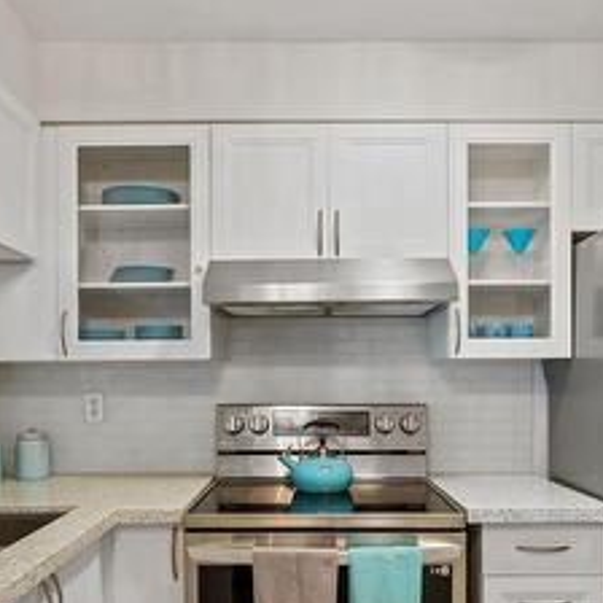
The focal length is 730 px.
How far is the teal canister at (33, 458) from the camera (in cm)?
266.2
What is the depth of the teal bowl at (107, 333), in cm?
259.0
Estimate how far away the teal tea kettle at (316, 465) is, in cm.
244.7
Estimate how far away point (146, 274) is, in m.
2.578
